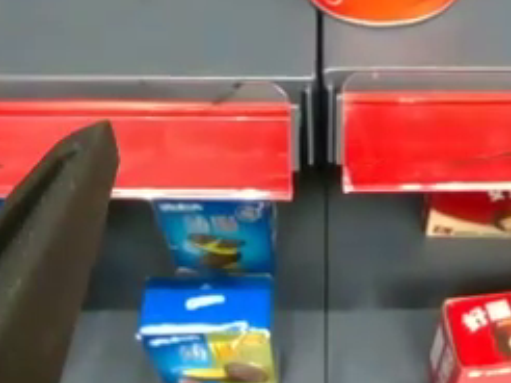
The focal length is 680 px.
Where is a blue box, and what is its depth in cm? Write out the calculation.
Pixel: (204, 321)
Edge pixels: (140, 337), (268, 333)
Apparent span = √((268 - 140)² + (337 - 333)²) = 128 px
Actual span ≈ 9.0 cm
Distance from the camera = focal length × actual span / apparent span = 680 × 9.0 / 128 = 47.8 cm
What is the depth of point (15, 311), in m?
0.083
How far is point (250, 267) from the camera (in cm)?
58.9
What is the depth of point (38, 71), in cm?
26.6
